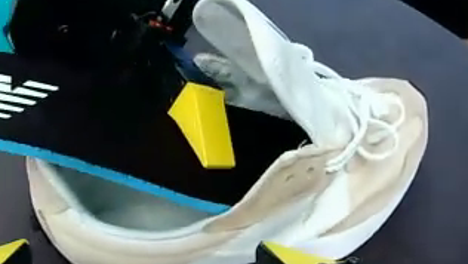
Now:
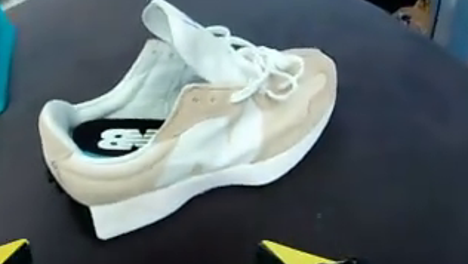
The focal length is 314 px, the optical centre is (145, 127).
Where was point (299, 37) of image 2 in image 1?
[377, 64]
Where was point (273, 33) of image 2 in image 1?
[347, 55]
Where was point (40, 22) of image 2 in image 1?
hidden
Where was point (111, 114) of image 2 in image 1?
moved
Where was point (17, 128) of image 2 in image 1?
hidden
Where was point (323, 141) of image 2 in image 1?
[405, 204]
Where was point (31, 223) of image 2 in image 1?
hidden
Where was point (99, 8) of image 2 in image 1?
hidden
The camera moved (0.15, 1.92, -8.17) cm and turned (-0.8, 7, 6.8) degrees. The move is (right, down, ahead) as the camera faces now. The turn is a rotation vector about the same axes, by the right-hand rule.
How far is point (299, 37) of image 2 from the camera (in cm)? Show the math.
Same point in image 1: (377, 64)
Lens distortion: too large to triangulate
Depth ≈ 39.4 cm
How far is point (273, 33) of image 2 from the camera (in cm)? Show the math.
Same point in image 1: (347, 55)
Lens distortion: too large to triangulate
Depth ≈ 41.8 cm
